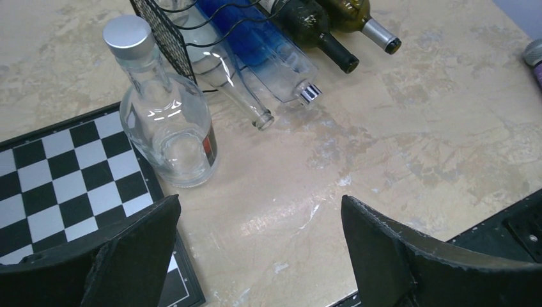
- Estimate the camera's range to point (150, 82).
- roughly 0.23 m
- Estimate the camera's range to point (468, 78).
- roughly 0.53 m
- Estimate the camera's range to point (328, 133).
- roughly 0.45 m
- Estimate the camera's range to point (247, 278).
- roughly 0.36 m
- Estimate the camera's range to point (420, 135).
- roughly 0.47 m
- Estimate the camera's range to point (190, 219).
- roughly 0.38 m
